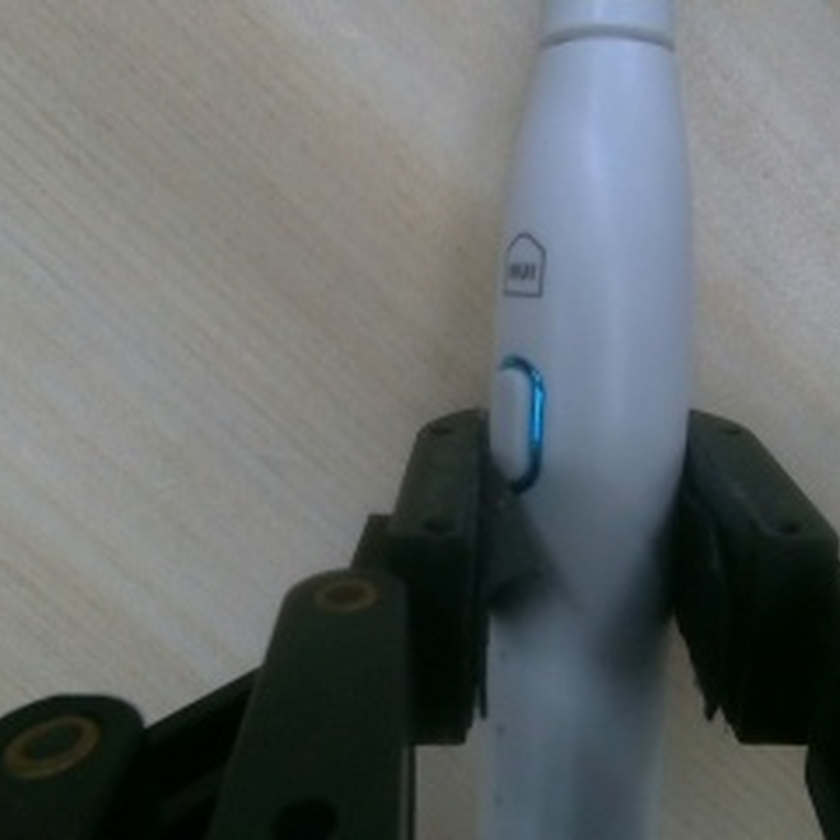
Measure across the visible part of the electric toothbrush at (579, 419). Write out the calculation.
Physical size ~ 2.1 cm
Edge pixels: (490, 416), (683, 424)
Size in the image = sqrt((683 - 490)**2 + (424 - 416)**2) = 193 px
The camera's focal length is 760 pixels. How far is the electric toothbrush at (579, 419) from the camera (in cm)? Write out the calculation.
Depth = focal length * physical size / size in the image = 760 * 2.1 / 193 = 8.3 cm
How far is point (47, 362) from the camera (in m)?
0.117
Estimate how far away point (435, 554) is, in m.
0.071
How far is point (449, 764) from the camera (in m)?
0.117
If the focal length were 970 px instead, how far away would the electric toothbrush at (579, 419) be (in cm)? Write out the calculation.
Depth = focal length * physical size / size in the image = 970 * 2.1 / 193 = 10.6 cm
